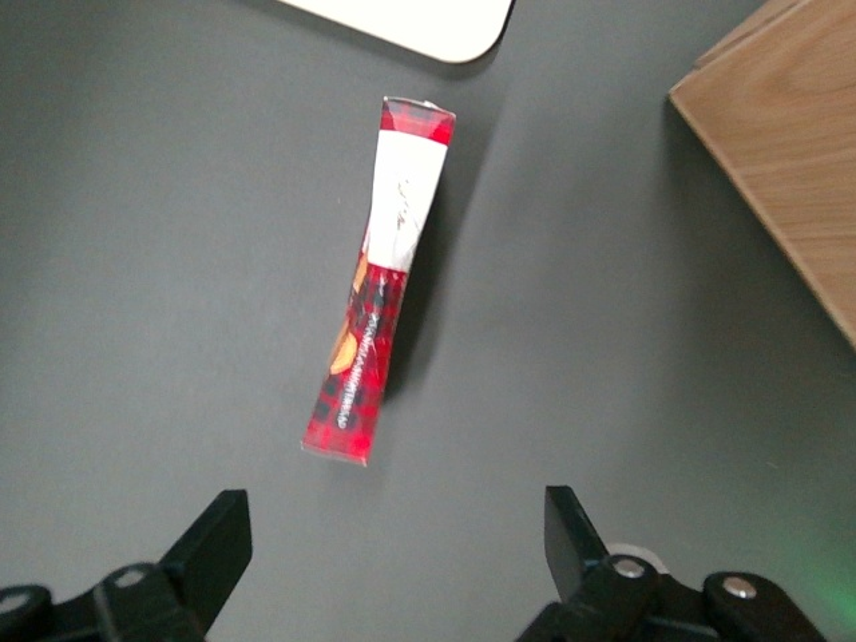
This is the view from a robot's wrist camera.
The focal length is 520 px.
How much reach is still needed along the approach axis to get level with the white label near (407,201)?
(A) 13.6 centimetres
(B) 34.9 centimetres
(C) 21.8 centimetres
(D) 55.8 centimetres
A

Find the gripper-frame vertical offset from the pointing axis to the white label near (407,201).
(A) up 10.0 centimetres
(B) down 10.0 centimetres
A

